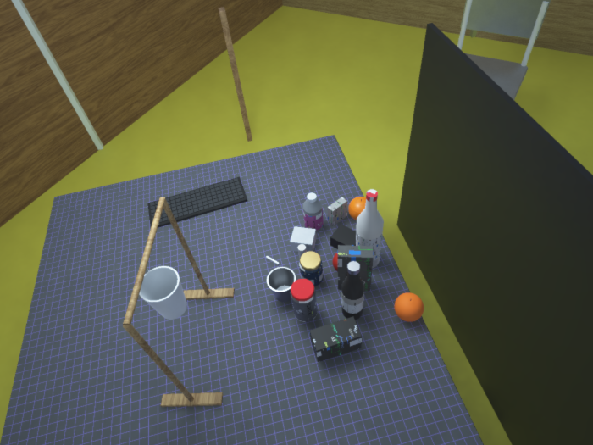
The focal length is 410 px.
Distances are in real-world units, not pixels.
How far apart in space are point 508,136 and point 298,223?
0.697 m

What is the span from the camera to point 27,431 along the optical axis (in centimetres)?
107.6

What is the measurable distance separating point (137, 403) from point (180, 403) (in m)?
0.123

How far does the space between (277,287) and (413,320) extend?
408 millimetres

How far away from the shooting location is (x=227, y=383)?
3.641 feet

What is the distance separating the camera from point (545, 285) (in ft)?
3.858

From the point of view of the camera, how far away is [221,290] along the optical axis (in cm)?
128.2

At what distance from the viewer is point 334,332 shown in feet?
3.588

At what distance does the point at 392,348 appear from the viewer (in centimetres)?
113.2

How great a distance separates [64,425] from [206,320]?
435 mm

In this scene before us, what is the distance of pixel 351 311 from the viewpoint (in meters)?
1.157

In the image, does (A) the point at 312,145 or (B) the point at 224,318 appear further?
(A) the point at 312,145

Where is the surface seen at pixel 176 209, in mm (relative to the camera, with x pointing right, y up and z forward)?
(-439, 47, 1513)

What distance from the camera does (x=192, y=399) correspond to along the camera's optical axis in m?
1.073

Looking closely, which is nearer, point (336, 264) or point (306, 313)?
point (306, 313)

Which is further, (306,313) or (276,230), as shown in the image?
(276,230)

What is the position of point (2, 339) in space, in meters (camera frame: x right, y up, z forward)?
(-1.480, -0.588, 2.089)
